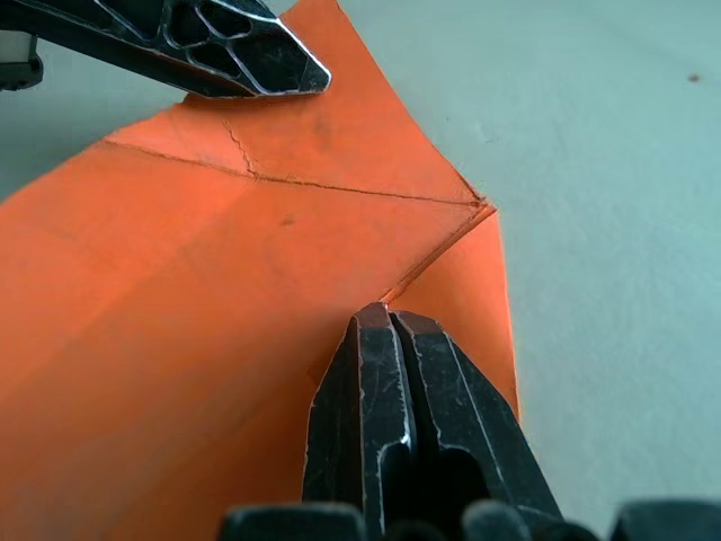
### Let me know the depth of point (392,127). Measure in metres. Round it. Digits only.
0.13

### Using depth, how far is point (411,380) from point (404,344)? Measure in metres. Round it. Digits only.
0.01

### Depth estimate for point (140,340), please. Measure in metres. Round it. Digits only.
0.10

### Tell me whether point (411,380) is closer to the camera than point (483,144).
Yes.

### How much extra depth does point (670,156) have over point (404,344)? Measure in metres. Round it. Digits only.
0.05

### Please report the distance between the lens and point (134,192). Measure in metres. Round it. Digits only.
0.12

